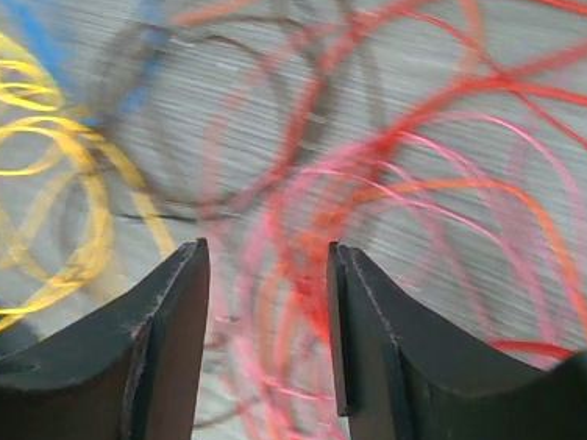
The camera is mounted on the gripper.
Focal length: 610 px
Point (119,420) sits 2.7 in from the camera.
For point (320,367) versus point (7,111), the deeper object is point (7,111).
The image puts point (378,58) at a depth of 10.5 in.
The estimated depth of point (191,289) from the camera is 4.6 in.
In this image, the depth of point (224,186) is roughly 11.7 in.
